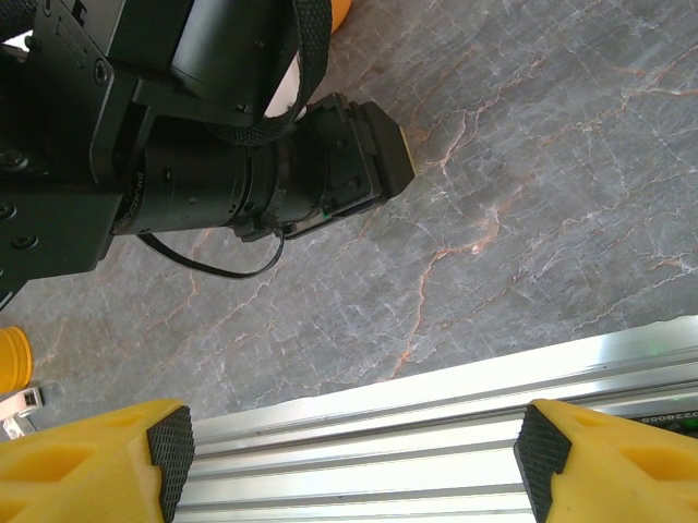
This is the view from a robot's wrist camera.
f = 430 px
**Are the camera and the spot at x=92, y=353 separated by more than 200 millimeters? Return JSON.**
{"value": true}

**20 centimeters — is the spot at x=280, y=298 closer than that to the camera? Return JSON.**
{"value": false}

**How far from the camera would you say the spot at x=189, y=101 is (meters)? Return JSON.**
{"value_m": 0.138}

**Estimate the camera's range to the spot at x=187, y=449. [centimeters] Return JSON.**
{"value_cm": 9.1}

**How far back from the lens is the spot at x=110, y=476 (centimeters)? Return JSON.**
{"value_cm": 6.3}

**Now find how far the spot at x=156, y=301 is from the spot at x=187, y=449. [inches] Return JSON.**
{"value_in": 16.0}

